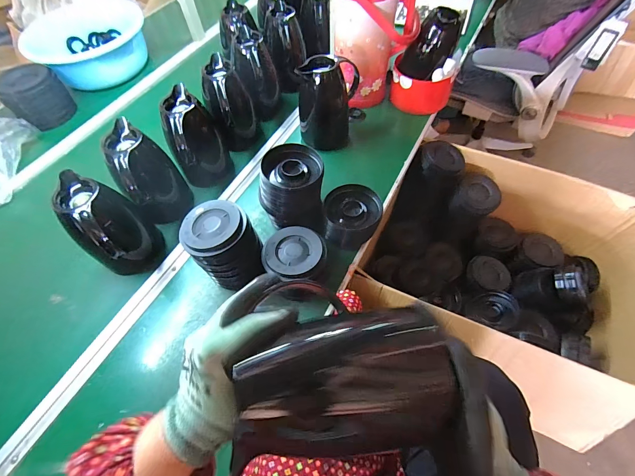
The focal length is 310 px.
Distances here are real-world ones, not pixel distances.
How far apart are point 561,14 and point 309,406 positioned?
1479 millimetres

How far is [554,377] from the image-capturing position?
0.592 meters

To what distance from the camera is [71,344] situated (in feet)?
2.015

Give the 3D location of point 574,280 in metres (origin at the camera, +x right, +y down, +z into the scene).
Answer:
(0.633, 0.105, 0.769)

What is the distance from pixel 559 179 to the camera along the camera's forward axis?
855 millimetres

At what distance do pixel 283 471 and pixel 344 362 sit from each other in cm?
16.6

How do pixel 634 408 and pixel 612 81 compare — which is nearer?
pixel 634 408

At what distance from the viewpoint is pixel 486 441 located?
0.255 m

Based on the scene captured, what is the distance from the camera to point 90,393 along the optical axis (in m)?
0.564

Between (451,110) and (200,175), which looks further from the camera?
(451,110)

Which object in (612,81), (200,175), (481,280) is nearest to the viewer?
(200,175)

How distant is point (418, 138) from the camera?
2.819 ft

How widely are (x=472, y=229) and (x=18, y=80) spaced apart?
4.333 ft

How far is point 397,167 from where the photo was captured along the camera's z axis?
31.26 inches

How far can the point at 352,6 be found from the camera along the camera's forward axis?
2.351 ft

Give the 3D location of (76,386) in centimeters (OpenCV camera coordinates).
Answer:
(-43.5, 26.9, 56.4)

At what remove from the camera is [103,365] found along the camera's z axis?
0.585 meters

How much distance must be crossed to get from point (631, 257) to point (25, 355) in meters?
1.361

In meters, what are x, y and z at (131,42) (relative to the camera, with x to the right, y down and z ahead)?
(-0.610, -0.641, 1.021)

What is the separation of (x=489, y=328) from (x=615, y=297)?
0.484m

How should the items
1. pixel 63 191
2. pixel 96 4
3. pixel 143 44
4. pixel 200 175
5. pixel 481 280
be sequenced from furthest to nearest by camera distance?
1. pixel 96 4
2. pixel 143 44
3. pixel 481 280
4. pixel 200 175
5. pixel 63 191

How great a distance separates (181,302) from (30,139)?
72.7 cm

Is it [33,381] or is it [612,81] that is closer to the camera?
[33,381]
